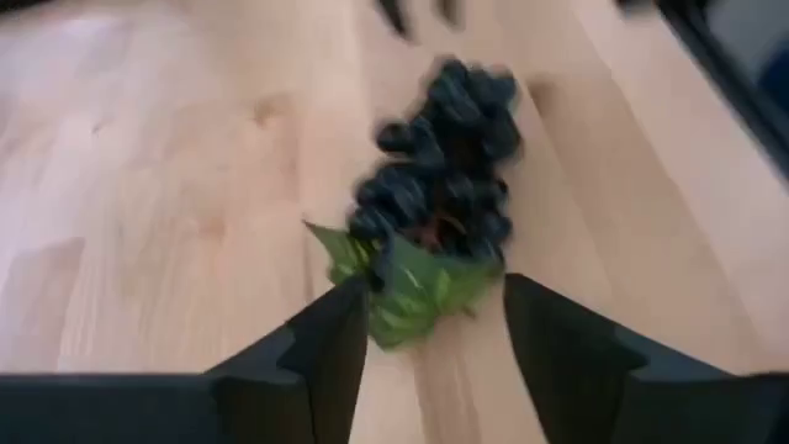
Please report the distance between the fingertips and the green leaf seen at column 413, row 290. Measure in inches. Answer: Around 1.1 in to the green leaf seen at column 413, row 290.
